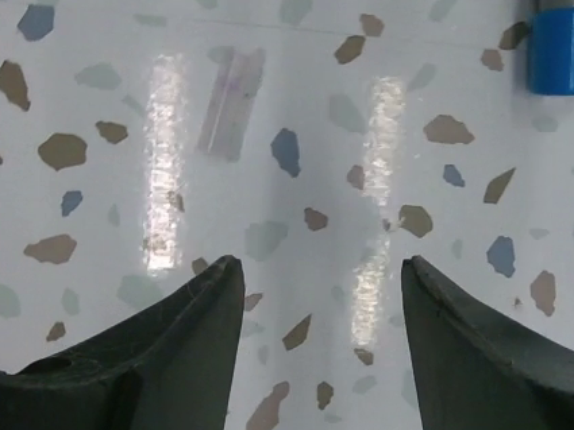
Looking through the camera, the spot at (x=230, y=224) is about 22.2 centimeters away.
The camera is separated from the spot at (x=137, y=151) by 21.7 centimeters.
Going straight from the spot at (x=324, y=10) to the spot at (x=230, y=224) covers 9.4 centimeters.
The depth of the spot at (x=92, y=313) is 22.9 centimeters.
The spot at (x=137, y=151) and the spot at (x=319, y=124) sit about 7.4 centimeters from each other.
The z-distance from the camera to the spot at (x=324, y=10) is 20.6 centimeters.
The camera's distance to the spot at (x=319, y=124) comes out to 21.4 centimeters.
